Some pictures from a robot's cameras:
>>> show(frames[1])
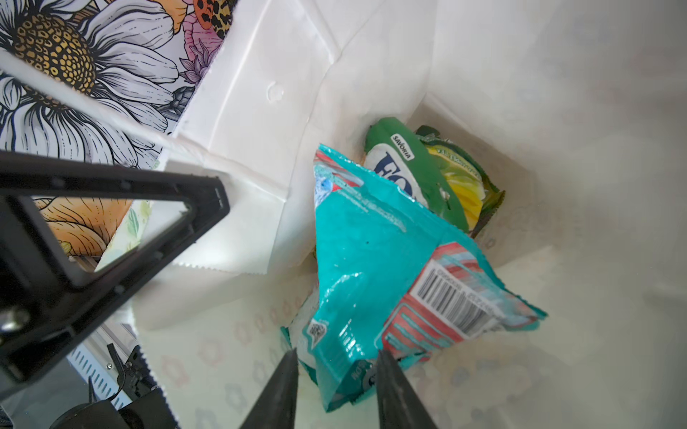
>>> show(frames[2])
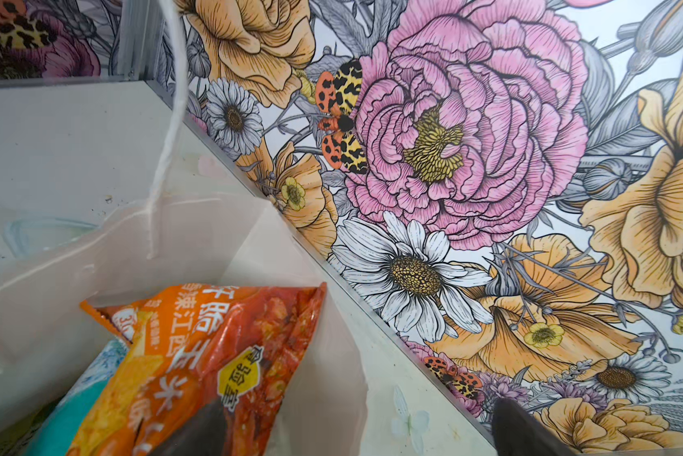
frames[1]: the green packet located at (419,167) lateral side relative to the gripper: right
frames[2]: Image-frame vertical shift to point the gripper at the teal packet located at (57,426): down
